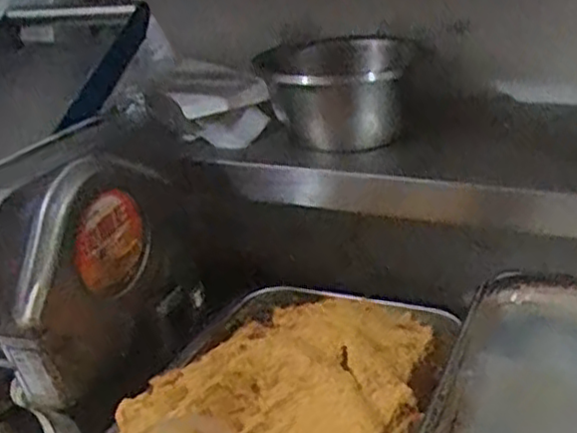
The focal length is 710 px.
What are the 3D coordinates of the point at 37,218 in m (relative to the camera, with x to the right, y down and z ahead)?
(-0.203, 0.002, 0.588)

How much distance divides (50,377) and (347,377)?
0.817 ft

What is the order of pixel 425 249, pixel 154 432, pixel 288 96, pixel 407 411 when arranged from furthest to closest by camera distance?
pixel 425 249, pixel 288 96, pixel 407 411, pixel 154 432

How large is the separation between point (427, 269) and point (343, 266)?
0.187m

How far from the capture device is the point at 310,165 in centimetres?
79.9

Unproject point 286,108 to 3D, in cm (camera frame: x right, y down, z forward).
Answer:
(-0.2, -11.9, 78.6)

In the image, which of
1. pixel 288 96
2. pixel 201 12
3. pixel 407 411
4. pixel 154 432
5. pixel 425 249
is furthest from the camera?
pixel 425 249

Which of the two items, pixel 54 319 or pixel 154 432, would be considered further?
pixel 54 319

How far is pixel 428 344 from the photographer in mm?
668

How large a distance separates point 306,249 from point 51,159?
0.440 meters

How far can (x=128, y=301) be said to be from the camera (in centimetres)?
67.9

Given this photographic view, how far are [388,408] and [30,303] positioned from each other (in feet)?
1.004

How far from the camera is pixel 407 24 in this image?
854mm

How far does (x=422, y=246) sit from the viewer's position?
1153mm

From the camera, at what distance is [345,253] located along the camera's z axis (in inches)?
41.51

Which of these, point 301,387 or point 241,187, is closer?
point 301,387

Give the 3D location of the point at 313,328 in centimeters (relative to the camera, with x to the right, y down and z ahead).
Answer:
(2.3, 10.5, 66.6)

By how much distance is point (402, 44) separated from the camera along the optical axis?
82.9 centimetres

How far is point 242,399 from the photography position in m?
0.601

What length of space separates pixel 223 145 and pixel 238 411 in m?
0.345

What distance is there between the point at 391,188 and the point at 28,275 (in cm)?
42.5

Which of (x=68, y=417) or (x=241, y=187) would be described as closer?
(x=68, y=417)

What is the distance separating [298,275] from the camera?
102.7 cm
